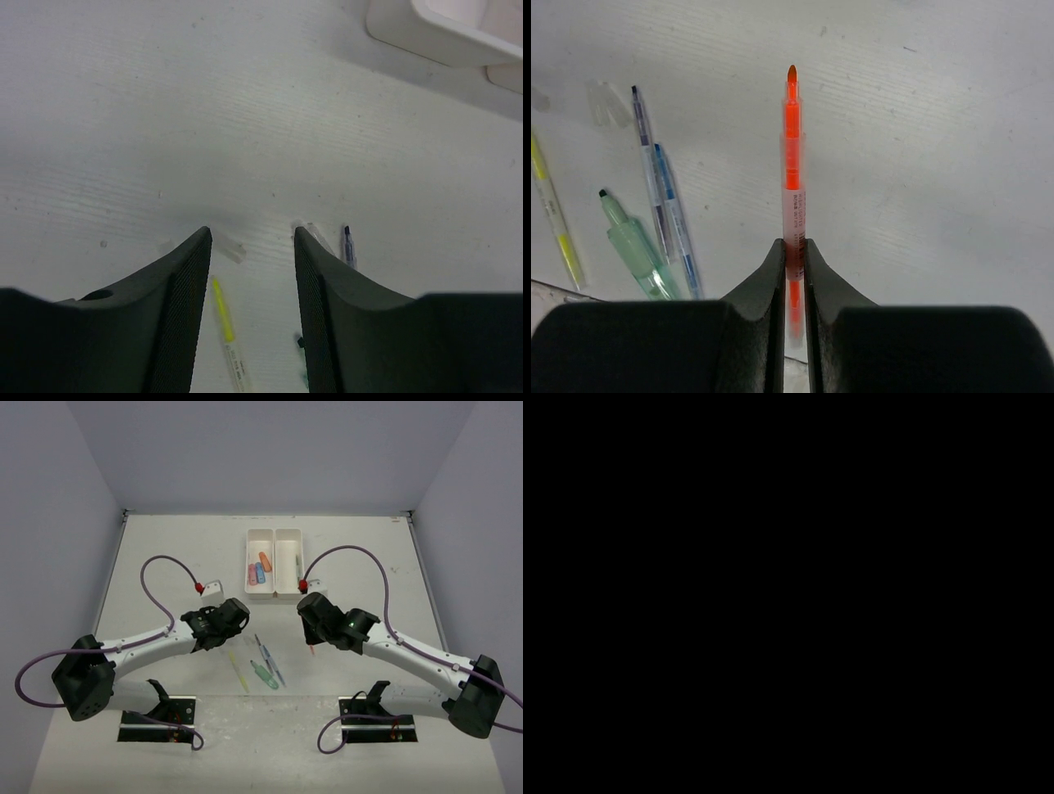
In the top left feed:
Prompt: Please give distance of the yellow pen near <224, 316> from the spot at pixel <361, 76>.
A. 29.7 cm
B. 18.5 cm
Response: B.

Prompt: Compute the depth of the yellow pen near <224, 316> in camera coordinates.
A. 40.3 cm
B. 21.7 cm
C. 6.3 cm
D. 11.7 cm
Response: B.

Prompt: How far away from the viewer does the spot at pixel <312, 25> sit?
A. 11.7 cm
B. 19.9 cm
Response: B.

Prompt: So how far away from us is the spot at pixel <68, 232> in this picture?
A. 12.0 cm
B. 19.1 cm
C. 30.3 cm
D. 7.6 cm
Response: B.

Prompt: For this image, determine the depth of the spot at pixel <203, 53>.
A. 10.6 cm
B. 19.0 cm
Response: B.

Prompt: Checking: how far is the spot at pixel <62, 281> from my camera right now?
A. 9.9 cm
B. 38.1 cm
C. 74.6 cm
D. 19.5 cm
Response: D.

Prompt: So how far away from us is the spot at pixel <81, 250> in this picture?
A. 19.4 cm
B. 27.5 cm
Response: A.

